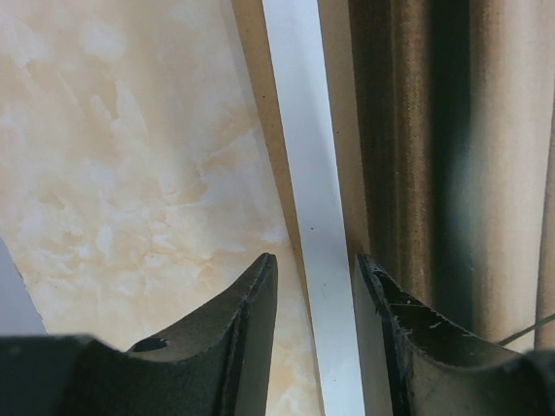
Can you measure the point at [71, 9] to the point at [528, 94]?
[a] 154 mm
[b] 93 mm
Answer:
a
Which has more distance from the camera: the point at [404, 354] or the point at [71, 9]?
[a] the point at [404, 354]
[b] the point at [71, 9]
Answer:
b
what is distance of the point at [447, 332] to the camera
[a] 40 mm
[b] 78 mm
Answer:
b
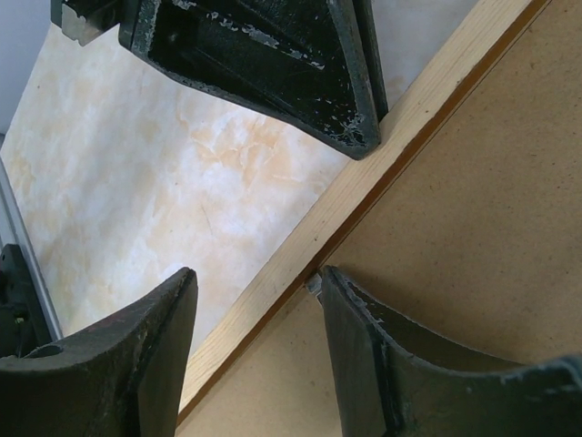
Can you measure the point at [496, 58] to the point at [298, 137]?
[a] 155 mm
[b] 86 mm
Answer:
b
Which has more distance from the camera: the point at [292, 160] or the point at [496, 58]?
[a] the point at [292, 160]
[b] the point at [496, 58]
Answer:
a
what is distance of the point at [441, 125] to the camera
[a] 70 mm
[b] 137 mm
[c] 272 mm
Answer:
b
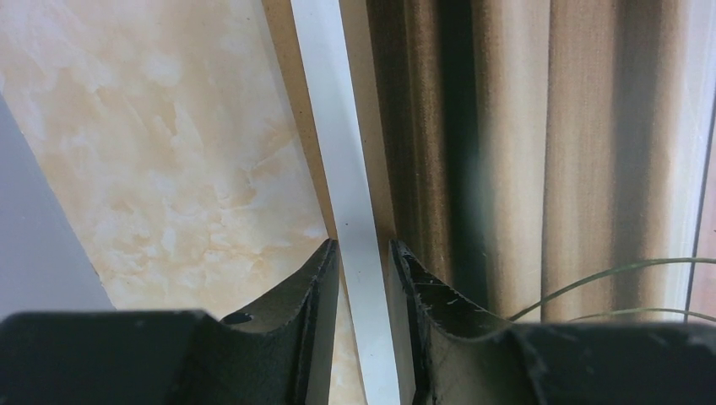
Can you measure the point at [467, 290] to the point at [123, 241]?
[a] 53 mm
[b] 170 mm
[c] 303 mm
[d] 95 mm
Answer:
b
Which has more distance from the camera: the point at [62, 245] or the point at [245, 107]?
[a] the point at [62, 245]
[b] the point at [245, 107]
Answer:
a
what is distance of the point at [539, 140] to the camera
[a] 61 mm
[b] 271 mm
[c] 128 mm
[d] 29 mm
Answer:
c
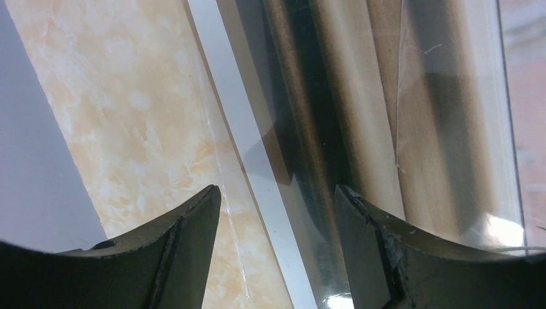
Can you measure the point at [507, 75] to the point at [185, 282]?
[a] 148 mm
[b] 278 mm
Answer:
a
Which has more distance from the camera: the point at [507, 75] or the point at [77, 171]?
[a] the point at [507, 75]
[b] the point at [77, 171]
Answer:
b
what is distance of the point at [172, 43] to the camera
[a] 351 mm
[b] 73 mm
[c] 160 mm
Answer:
c
